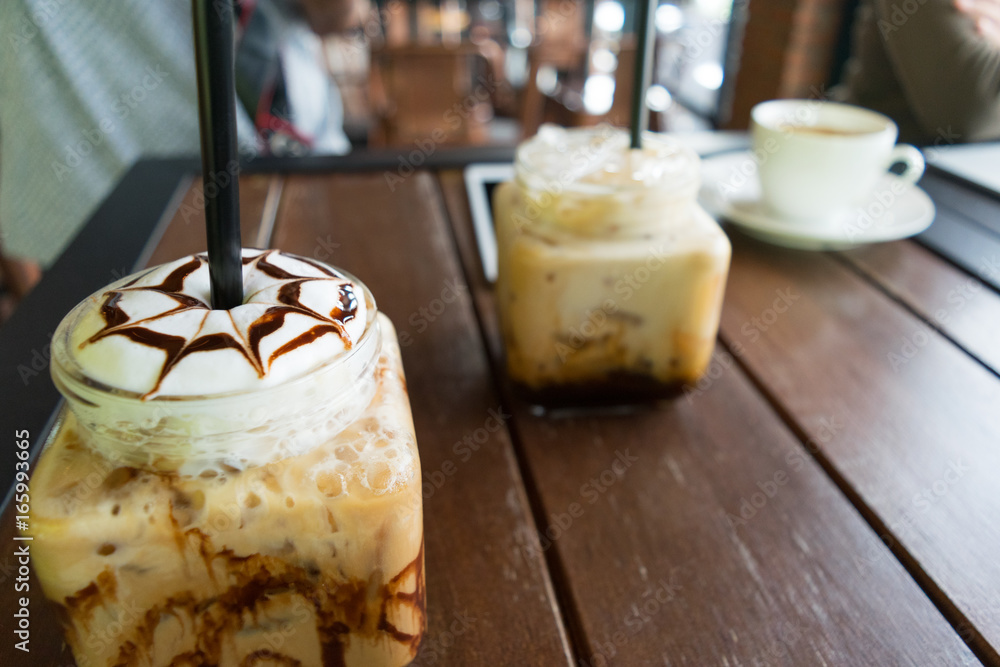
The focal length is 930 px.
From where the picture was taken, the glass jar of iced coffee at (606,268) is about 377 millimetres away.
The camera's distance to the white saucer at (836,233) comes out to 537 millimetres.
From where the picture was taken, the white coffee cup at (823,156) is about 519 millimetres away.
Straight-line distance, the white coffee cup at (823,156) to the white saucer at (836,233): 47 millimetres.
Relative to the camera, the surface at (759,286) sits at a depth of 512 millimetres.
